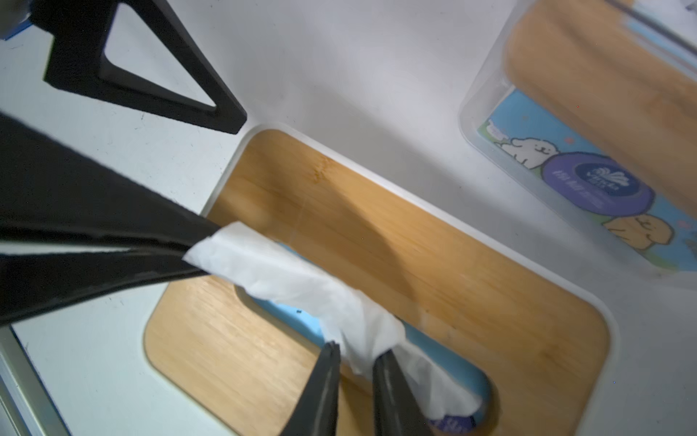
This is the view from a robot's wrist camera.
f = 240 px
The spot at pixel <535, 310> is at a depth of 4 inches.
The distance between the camera and the spot at pixel <251, 254> comes out to 3 inches.
The spot at pixel <131, 219> and the spot at pixel <535, 310> are 5 inches apart.
